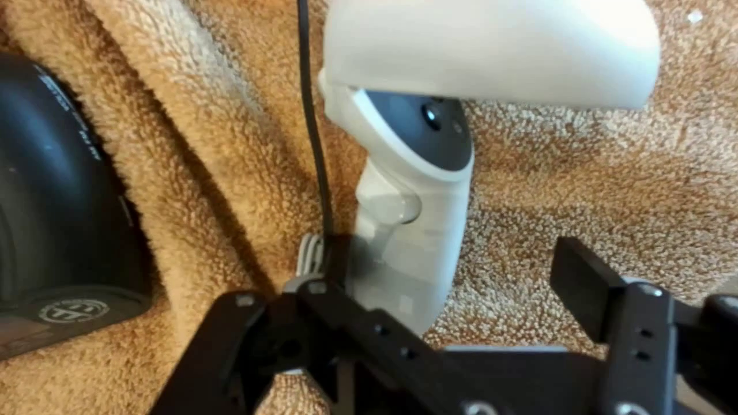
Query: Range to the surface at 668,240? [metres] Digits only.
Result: 0.198
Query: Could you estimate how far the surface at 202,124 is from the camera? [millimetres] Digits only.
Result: 142
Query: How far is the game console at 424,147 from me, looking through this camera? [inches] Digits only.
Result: 5.2
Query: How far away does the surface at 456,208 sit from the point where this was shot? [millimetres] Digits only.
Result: 146
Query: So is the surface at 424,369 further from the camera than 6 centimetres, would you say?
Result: yep
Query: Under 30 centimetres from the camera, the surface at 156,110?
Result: yep
